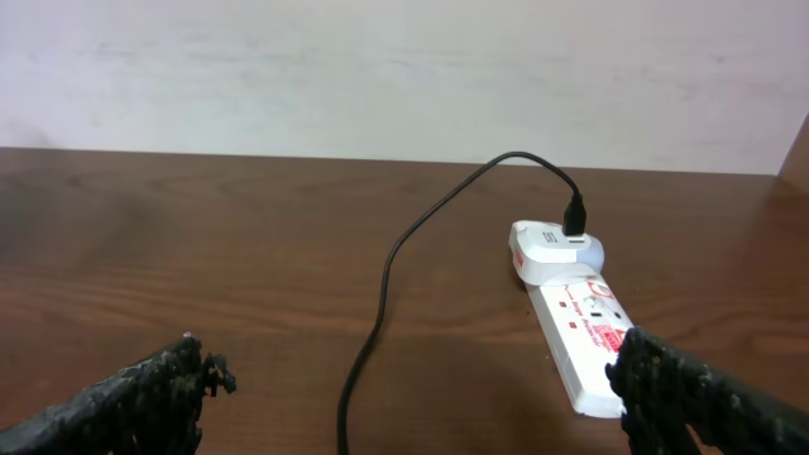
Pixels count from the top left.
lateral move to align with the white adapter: 14 cm to the right.
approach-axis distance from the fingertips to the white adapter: 18 cm.
